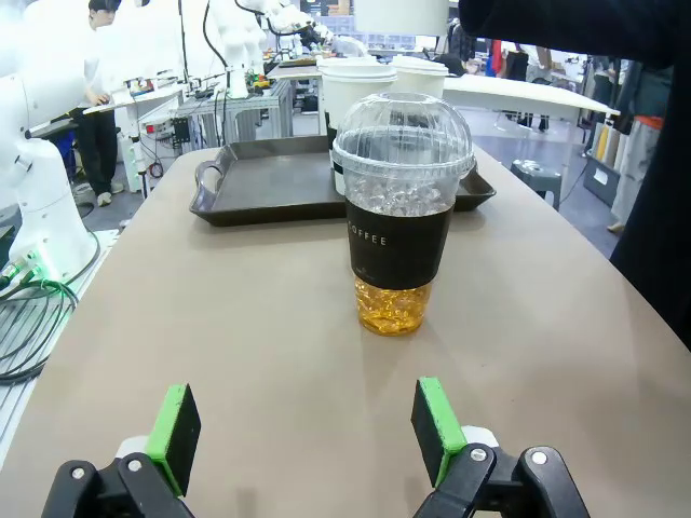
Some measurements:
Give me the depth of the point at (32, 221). ~0.524 meters.
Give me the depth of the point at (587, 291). ~0.343 meters.
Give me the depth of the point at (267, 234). ~0.440 meters.
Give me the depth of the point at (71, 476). ~0.068 meters.
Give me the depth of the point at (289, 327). ~0.315 meters.
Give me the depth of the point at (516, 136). ~4.142 meters.
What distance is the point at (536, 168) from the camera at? ~2.023 meters.
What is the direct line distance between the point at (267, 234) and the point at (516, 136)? ~4.523 meters.
